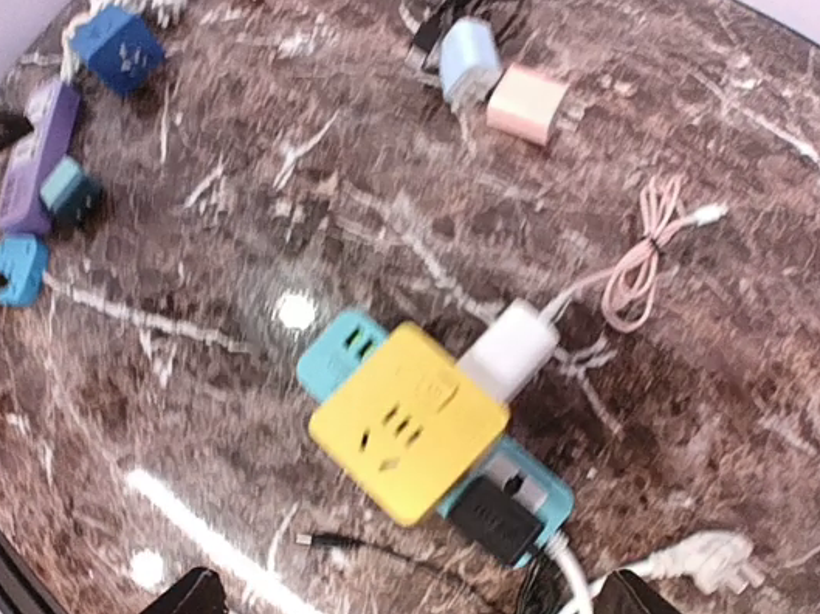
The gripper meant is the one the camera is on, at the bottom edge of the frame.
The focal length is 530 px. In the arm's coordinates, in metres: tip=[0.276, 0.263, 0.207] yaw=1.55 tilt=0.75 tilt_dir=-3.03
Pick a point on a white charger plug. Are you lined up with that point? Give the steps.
White charger plug: at (507, 348)
Spot straight below the gripper: (459, 531)
Gap right in the image ≈ 0.025 m
Gap up in the image ≈ 0.083 m
Image right, in the arm's axes = (cos(yaw), sin(yaw)) = (cos(1.55), sin(1.55)) = (0.021, 1.000)
Image up, in the arm's axes = (-sin(yaw), cos(yaw)) = (-1.000, 0.021)
Move = gap right × image right + gap up × image up = 0.025 × (0.021, 1.000) + 0.083 × (-1.000, 0.021) = (-0.082, 0.027) m
Goal = tip + move = (0.276, 0.263) + (-0.082, 0.027) = (0.194, 0.290) m
Distance to move = √((-0.082)² + 0.027²) = 0.086 m
Lined up (within 0.02 m)? 0.086 ≥ 0.02, so no
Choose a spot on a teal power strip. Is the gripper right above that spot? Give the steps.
Teal power strip: at (337, 348)
Spot straight below the gripper: (459, 531)
Gap right in the image ≈ -0.062 m
Gap up in the image ≈ 0.097 m
Image right, in the arm's axes = (cos(yaw), sin(yaw)) = (cos(1.55), sin(1.55)) = (0.021, 1.000)
Image up, in the arm's axes = (-sin(yaw), cos(yaw)) = (-1.000, 0.021)
Move = gap right × image right + gap up × image up = -0.062 × (0.021, 1.000) + 0.097 × (-1.000, 0.021) = (-0.098, -0.060) m
Goal = tip + move = (0.276, 0.263) + (-0.098, -0.060) = (0.178, 0.203) m
Distance to move = √((-0.098)² + (-0.060)²) = 0.115 m
Lined up (within 0.02 m)? 0.115 ≥ 0.02, so no
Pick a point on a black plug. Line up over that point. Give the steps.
Black plug: at (493, 518)
Spot straight below the gripper: (459, 531)
Gap right in the image ≈ 0.018 m
Gap up in the image ≈ 0.009 m
Image right, in the arm's axes = (cos(yaw), sin(yaw)) = (cos(1.55), sin(1.55)) = (0.021, 1.000)
Image up, in the arm's axes = (-sin(yaw), cos(yaw)) = (-1.000, 0.021)
Move = gap right × image right + gap up × image up = 0.018 × (0.021, 1.000) + 0.009 × (-1.000, 0.021) = (-0.009, 0.018) m
Goal = tip + move = (0.276, 0.263) + (-0.009, 0.018) = (0.267, 0.281) m
Distance to move = √((-0.009)² + 0.018²) = 0.02012 m
Lined up to begin with (within 0.02 m)? 0.02012 ≥ 0.02, so no
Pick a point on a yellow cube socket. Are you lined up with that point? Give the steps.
Yellow cube socket: at (406, 422)
Spot straight below the gripper: (459, 531)
Gap right in the image ≈ -0.016 m
Gap up in the image ≈ 0.050 m
Image right, in the arm's axes = (cos(yaw), sin(yaw)) = (cos(1.55), sin(1.55)) = (0.021, 1.000)
Image up, in the arm's axes = (-sin(yaw), cos(yaw)) = (-1.000, 0.021)
Move = gap right × image right + gap up × image up = -0.016 × (0.021, 1.000) + 0.050 × (-1.000, 0.021) = (-0.050, -0.015) m
Goal = tip + move = (0.276, 0.263) + (-0.050, -0.015) = (0.226, 0.248) m
Distance to move = √((-0.050)² + (-0.015)²) = 0.052 m
Lined up (within 0.02 m)? 0.052 ≥ 0.02, so no
